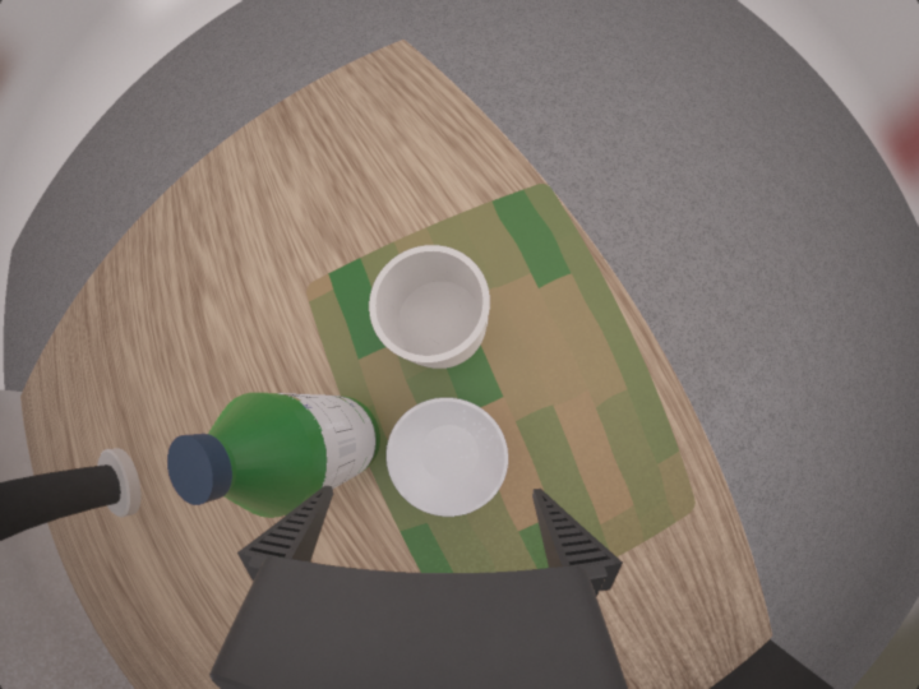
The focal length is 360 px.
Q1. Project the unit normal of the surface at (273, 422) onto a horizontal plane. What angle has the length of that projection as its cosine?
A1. 32 degrees

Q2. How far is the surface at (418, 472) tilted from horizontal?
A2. 37 degrees

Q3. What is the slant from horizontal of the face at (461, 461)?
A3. 0 degrees

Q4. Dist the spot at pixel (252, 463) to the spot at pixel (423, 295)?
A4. 20 cm

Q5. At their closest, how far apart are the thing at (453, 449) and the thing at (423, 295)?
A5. 2 cm

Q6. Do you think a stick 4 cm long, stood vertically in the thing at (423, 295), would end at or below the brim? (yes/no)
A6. Yes

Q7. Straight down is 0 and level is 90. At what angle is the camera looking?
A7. 9 degrees

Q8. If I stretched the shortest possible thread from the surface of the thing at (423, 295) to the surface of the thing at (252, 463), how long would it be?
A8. 5 cm

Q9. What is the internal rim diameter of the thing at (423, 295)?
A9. 7 cm

